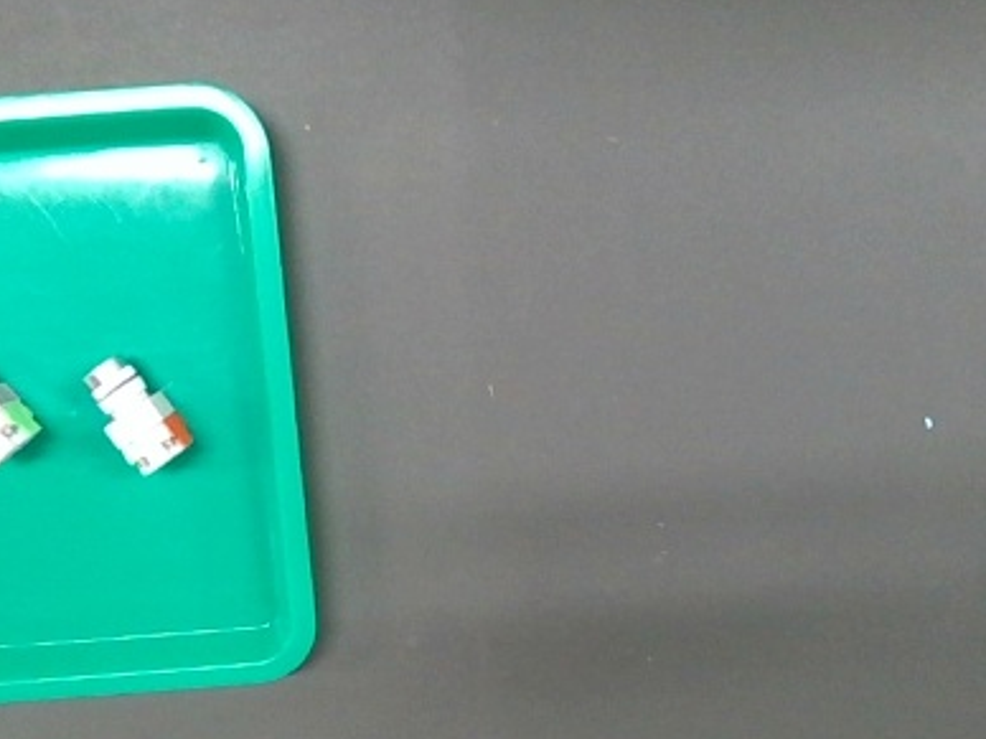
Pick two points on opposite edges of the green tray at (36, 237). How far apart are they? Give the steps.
Actual size ~ 33.1 cm
Edges: (9, 99), (68, 693)
Size in pixels = sqrt((68 - 9)**2 + (693 - 99)**2) = 597 px
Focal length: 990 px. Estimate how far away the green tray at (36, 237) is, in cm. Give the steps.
Distance = focal length * actual size / size in pixels = 990 * 33.1 / 597 = 54.9 cm
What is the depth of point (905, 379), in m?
0.576
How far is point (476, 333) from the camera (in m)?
0.563
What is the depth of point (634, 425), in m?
0.578
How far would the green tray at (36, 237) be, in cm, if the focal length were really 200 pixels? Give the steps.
Distance = focal length * actual size / size in pixels = 200 * 33.1 / 597 = 11.1 cm
